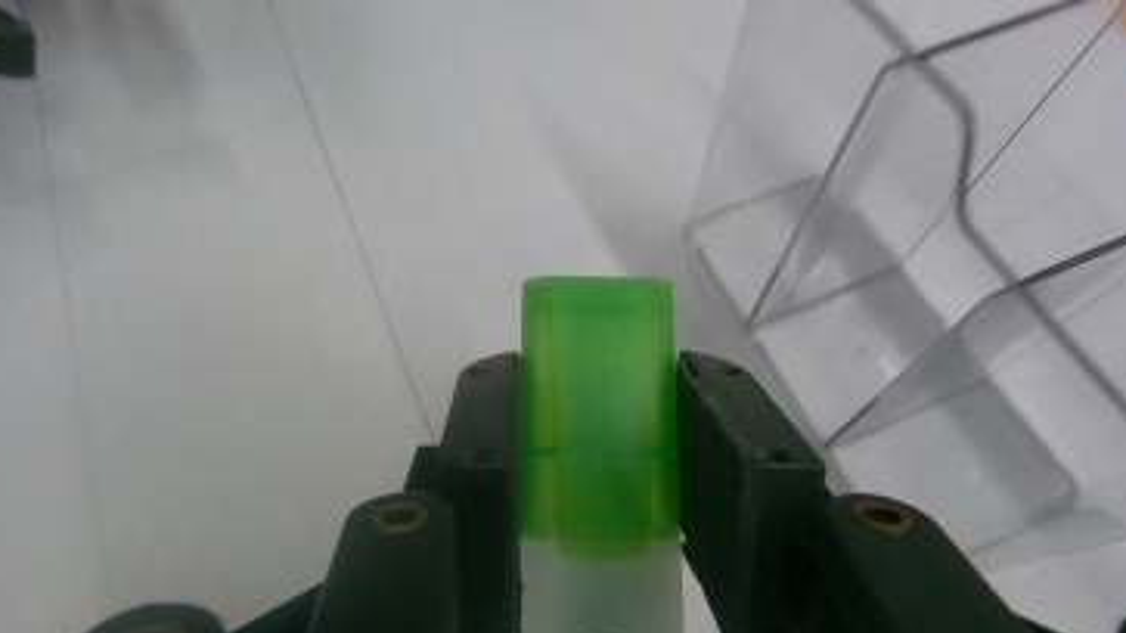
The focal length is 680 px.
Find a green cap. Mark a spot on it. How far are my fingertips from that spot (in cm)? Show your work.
Where the fingertips would meet: pixel (592, 411), depth ≈ 11.2 cm
Green cap: pixel (597, 321), depth ≈ 9.2 cm
Ahead = object depth - fingertip depth = 9.2 - 11.2 = -2.0 cm
Right of the fingertips ≈ -0.1 cm
Down from the fingertips ≈ -1.3 cm
Straight-line distance = sqrt(ahead^2 + right^2 + down^2) = sqrt((-2.0)^2 + (-0.1)^2 + (-1.3)^2) = 2.4 cm
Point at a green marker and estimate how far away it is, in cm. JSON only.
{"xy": [600, 553], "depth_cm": 8.0}
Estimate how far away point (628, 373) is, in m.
0.09
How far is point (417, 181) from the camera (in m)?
0.23
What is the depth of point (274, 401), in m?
0.20
